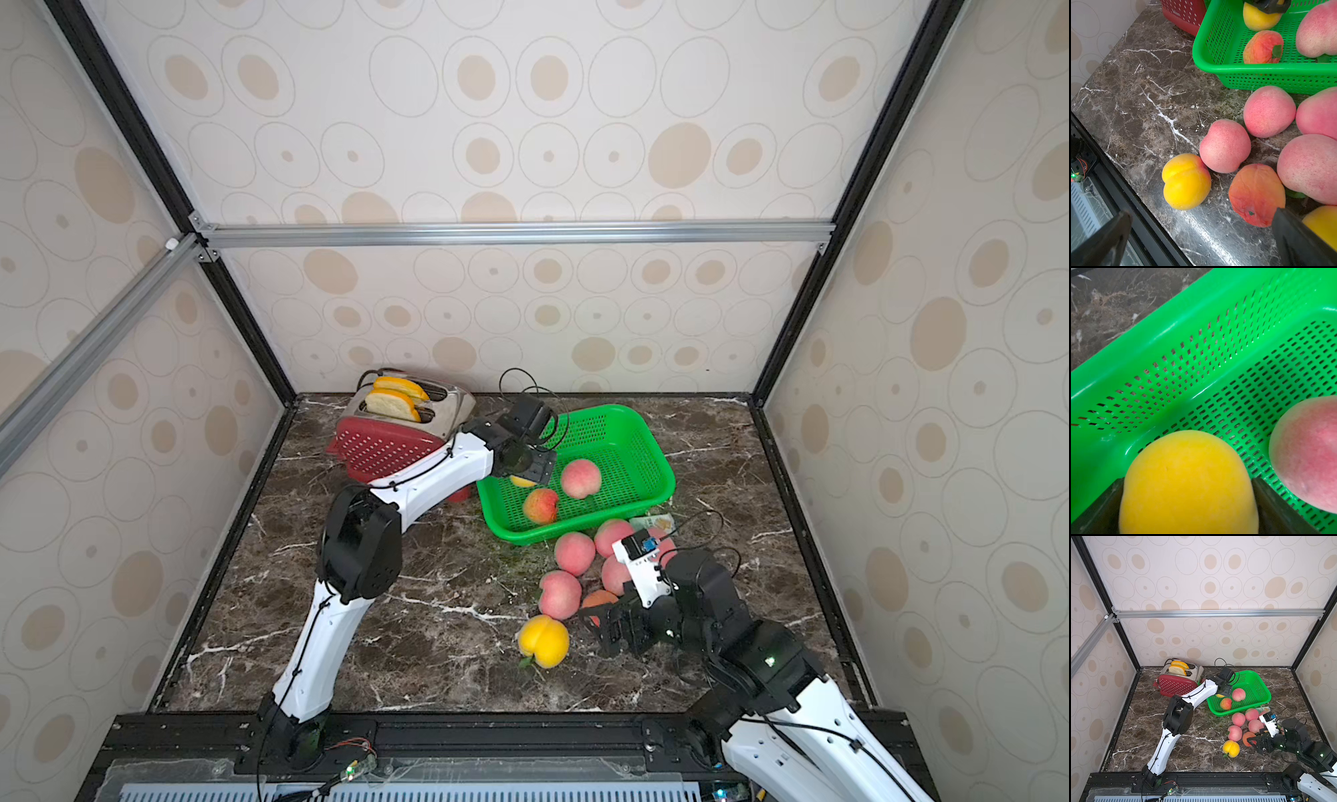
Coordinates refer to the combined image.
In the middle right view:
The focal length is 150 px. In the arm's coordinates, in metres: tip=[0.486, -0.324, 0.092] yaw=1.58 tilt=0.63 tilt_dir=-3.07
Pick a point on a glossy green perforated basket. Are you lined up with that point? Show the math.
Glossy green perforated basket: at (1185, 337)
Spot straight below the gripper: (1188, 484)
Error right in the picture ≈ -0.001 m
Error up in the picture ≈ 0.086 m
Picture right, in the arm's axes = (cos(yaw), sin(yaw)) = (cos(1.58), sin(1.58)) = (-0.009, 1.000)
Picture up, in the arm's axes = (-sin(yaw), cos(yaw)) = (-1.000, -0.009)
Move = error right × picture right + error up × picture up = -0.001 × (-0.009, 1.000) + 0.086 × (-1.000, -0.009) = (-0.086, -0.002) m
Target = tip + move = (0.486, -0.324) + (-0.086, -0.002) = (0.400, -0.326) m
Length of the move = √((-0.086)² + (-0.002)²) = 0.086 m
Lined up (within 0.02 m)? 0.086 ≥ 0.02, so no
